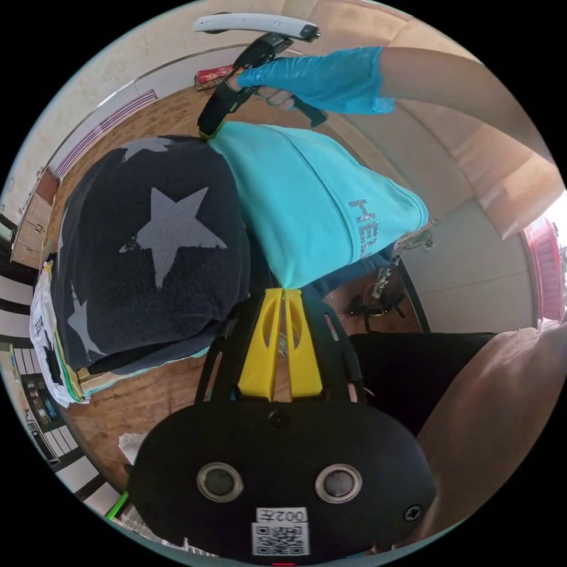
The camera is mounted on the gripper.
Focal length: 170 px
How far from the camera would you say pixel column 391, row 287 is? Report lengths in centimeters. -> 102.6 centimeters from the camera.
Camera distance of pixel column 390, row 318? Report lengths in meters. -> Roughly 1.063 meters from the viewpoint.
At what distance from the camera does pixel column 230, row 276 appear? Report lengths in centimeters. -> Looks like 13.5 centimeters.
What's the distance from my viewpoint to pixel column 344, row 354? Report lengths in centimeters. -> 7.3 centimeters, roughly.
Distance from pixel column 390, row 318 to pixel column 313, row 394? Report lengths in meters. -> That's roughly 1.255 meters.
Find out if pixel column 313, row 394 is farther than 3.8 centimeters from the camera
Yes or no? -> yes
